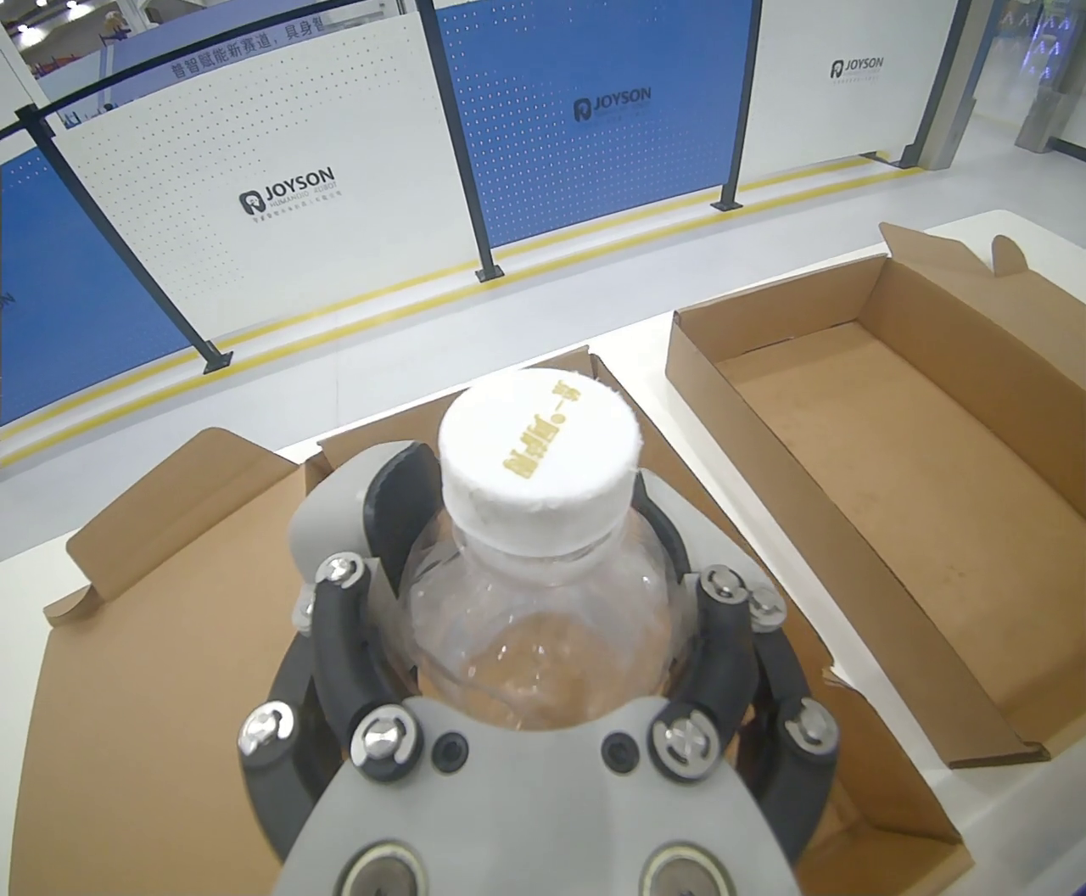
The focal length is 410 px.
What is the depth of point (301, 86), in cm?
144.7
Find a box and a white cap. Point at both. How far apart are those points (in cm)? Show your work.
Box: pixel (903, 406), depth ≈ 31.6 cm
White cap: pixel (537, 449), depth ≈ 7.8 cm
Difference in the image plane ≈ 30.3 cm
Depth difference = 31.6 - 7.8 = 23.8 cm
Total distance = sqrt(difference in the image plane^2 + depth difference^2) = sqrt(30.3^2 + 23.8^2) = 38.5 cm
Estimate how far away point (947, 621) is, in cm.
22.2
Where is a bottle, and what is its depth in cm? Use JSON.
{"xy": [545, 607], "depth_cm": 8.9}
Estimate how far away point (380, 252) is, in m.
1.990
